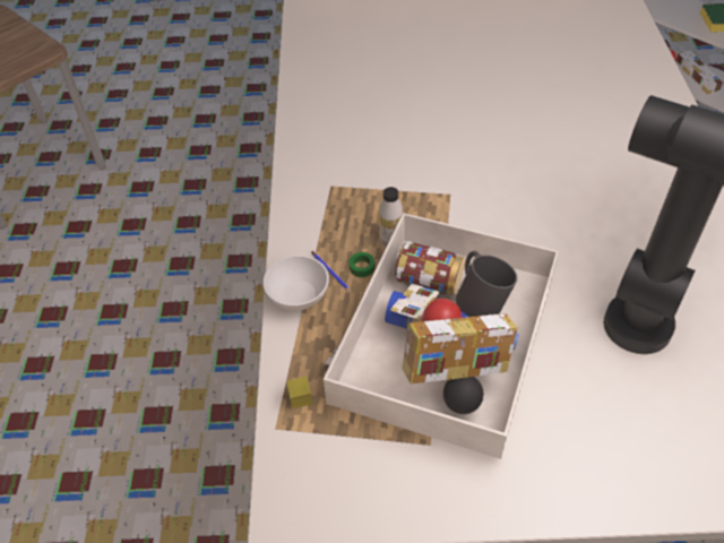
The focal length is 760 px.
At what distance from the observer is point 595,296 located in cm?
142.0

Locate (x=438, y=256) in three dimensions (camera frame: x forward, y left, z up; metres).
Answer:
(1.386, -0.138, 0.028)

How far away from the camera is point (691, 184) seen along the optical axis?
1.114 meters

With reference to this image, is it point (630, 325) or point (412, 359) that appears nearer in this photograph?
point (412, 359)

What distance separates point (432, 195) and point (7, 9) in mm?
1668

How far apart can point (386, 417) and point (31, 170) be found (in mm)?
1905

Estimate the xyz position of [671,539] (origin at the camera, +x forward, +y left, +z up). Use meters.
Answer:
(1.141, -0.462, -0.399)

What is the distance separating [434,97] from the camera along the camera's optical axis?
5.997ft

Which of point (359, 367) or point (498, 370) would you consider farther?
point (359, 367)

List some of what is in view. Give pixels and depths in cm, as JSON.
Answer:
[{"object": "mug", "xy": [481, 292], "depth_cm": 128.2}, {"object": "box", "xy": [458, 347], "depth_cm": 119.5}, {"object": "bottle", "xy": [389, 214], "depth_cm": 144.6}]

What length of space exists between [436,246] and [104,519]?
40.58 inches

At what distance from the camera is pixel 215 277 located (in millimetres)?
2285

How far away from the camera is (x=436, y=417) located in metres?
1.191

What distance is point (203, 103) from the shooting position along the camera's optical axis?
2845 millimetres

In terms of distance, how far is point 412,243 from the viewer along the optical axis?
4.635ft

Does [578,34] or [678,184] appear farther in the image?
[578,34]

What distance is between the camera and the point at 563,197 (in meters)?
1.594

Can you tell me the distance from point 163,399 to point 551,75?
50.81 inches
